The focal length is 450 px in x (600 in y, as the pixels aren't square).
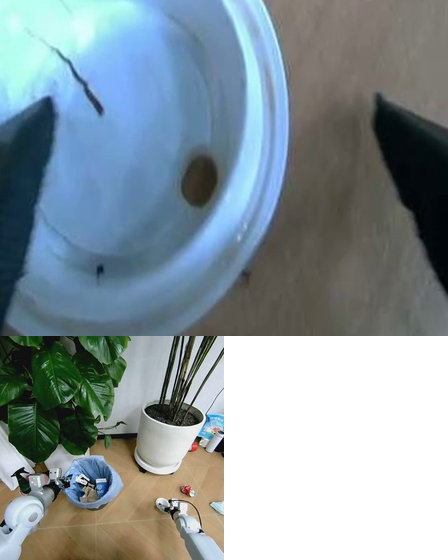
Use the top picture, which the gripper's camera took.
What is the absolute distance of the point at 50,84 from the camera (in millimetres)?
132

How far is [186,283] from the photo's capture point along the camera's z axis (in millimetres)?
111

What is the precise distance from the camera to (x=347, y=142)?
137 millimetres

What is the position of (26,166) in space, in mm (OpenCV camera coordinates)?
(-47, 0, 101)

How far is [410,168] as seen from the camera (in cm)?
11.8

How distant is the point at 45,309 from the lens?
10.7cm

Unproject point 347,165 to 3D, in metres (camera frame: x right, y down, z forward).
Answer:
(0.036, -0.001, 0.136)

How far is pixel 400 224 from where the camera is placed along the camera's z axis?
0.438 feet

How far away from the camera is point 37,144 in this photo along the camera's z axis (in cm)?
10.8

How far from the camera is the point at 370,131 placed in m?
0.14

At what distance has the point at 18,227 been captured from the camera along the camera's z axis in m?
0.10
